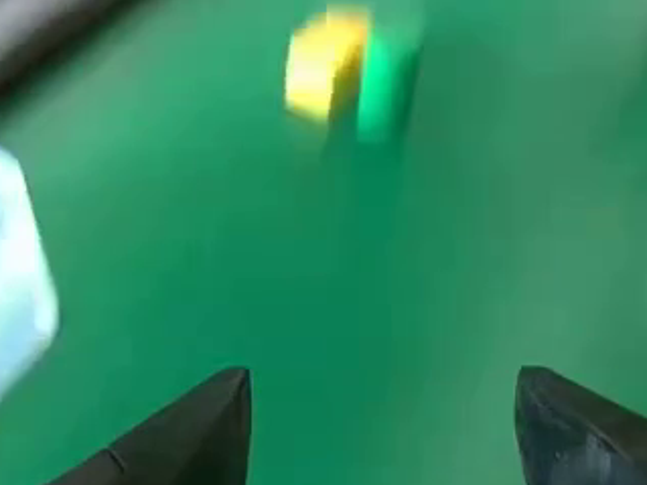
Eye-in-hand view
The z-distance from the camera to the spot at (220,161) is 36.0 cm.
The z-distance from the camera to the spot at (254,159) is 36.2 cm.
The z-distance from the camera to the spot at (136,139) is 36.8 cm.
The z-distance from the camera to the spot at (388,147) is 36.9 cm.
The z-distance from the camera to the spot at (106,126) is 37.3 cm.
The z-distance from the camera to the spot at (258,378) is 28.8 cm.
